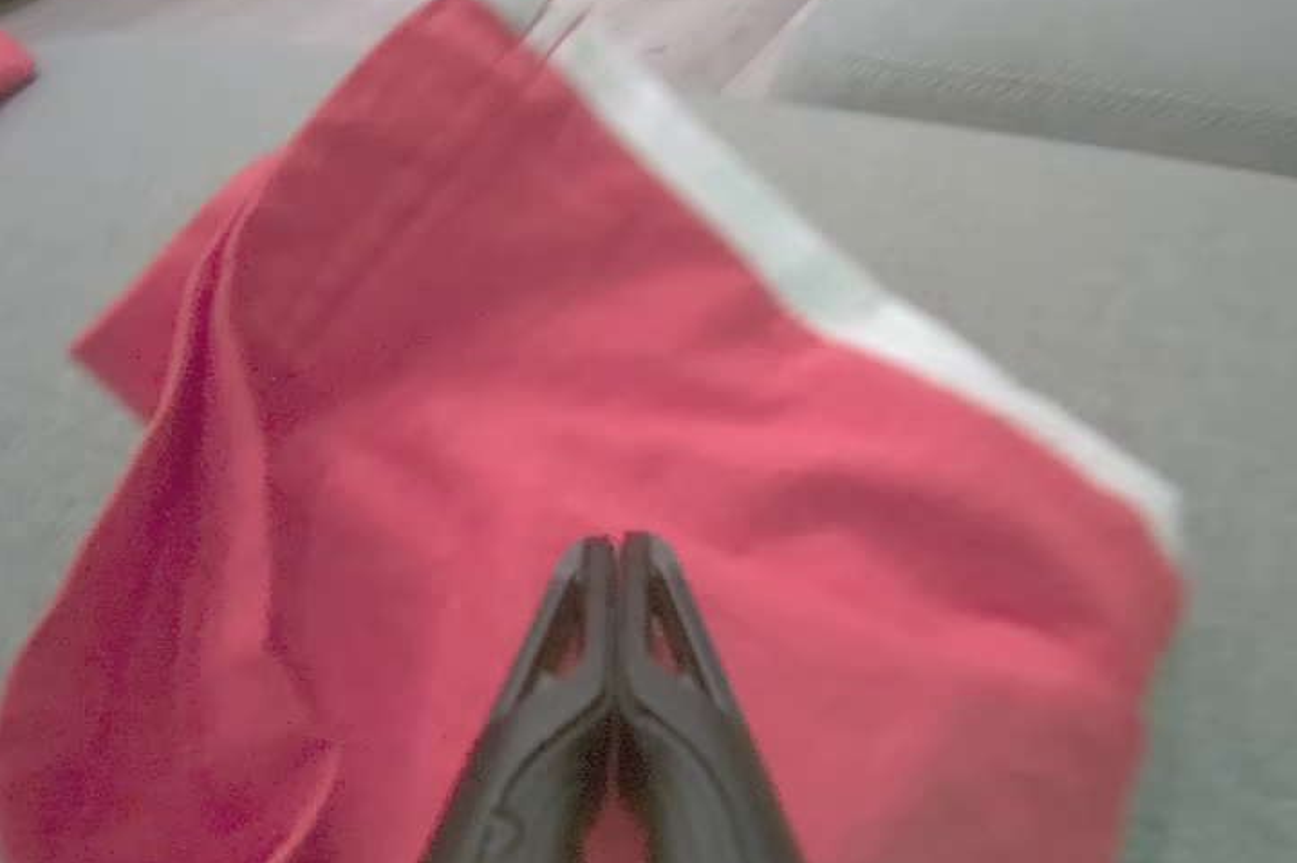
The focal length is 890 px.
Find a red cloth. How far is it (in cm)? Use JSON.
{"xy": [606, 349], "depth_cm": 14.3}
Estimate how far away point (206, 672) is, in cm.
12.2
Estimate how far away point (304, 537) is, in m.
0.132
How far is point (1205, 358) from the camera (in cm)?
21.3
